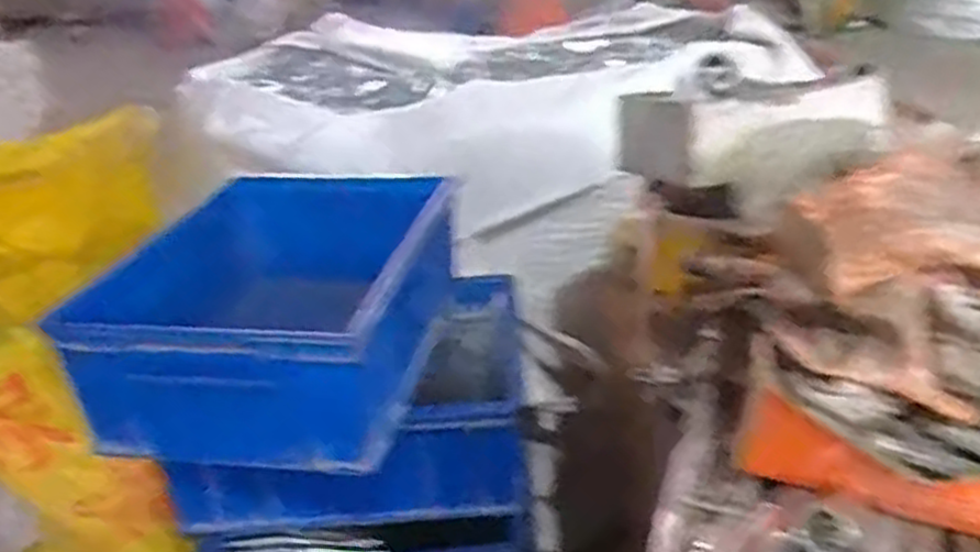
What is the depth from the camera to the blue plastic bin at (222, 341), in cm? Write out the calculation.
Edge pixels: (42, 323), (432, 323)
True span parallel to the image plane ≈ 35.8 cm
Apparent span = 432 - 42 = 390 px
Focal length ≈ 840 px
Distance = focal length × true span / apparent span = 840 × 35.8 / 390 = 77.1 cm
